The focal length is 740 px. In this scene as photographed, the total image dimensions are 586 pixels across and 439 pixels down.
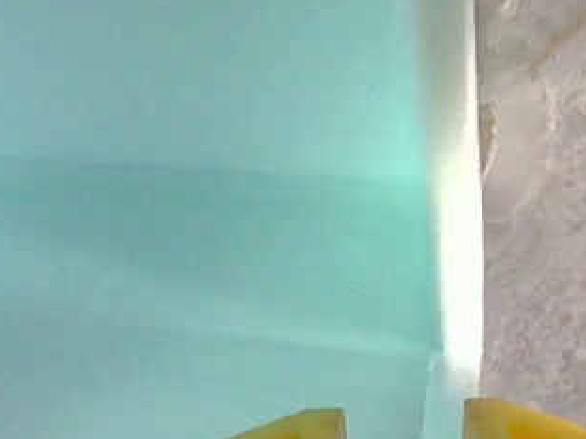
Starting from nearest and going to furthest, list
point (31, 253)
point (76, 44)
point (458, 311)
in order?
point (76, 44) → point (458, 311) → point (31, 253)

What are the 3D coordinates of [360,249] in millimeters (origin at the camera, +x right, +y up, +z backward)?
(16, -7, -170)

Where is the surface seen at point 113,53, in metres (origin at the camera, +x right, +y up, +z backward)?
(-0.036, 0.034, -0.153)

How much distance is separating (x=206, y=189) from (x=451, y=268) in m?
0.061

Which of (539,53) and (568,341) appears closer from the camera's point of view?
(539,53)

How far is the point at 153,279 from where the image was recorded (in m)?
0.185

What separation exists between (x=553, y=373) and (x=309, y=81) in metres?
0.117

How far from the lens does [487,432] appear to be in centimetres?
8.2

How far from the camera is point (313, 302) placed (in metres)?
0.174

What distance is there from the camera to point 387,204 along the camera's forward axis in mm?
164

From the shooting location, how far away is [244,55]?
5.59 inches

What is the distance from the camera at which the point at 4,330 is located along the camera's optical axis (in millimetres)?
194

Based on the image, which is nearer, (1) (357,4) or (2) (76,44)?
(1) (357,4)

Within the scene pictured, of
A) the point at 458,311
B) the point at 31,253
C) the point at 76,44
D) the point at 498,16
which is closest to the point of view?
the point at 498,16

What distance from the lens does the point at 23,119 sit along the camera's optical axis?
0.181m

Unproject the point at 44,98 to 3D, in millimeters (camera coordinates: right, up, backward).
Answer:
(-55, 27, -172)

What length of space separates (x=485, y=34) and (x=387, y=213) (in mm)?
52

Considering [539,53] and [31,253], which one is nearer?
[539,53]

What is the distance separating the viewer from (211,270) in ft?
0.592

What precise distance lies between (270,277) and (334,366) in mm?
25

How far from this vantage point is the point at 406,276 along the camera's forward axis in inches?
6.63

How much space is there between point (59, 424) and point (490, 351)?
0.366 feet

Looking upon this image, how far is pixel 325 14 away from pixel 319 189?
0.162ft
